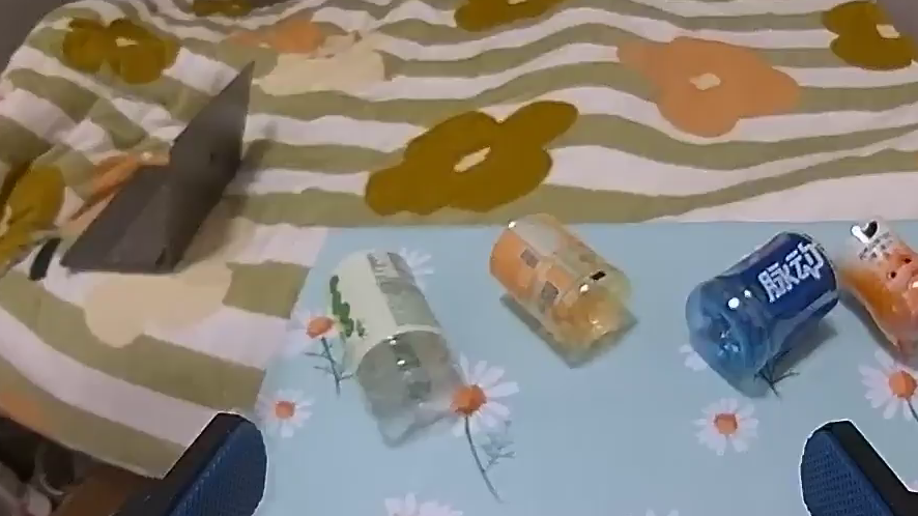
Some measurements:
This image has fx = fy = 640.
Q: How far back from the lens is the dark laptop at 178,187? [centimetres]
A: The depth is 73.7 cm.
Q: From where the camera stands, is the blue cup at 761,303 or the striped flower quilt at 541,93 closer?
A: The nearer one is the blue cup.
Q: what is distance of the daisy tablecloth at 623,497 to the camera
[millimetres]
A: I'd estimate 340 mm.
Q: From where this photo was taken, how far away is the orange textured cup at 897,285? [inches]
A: Close to 14.4 in.
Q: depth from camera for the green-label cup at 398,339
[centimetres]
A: The camera is 36.3 cm from the green-label cup at 398,339.
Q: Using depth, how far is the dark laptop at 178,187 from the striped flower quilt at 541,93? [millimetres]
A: I'd say 540 mm.
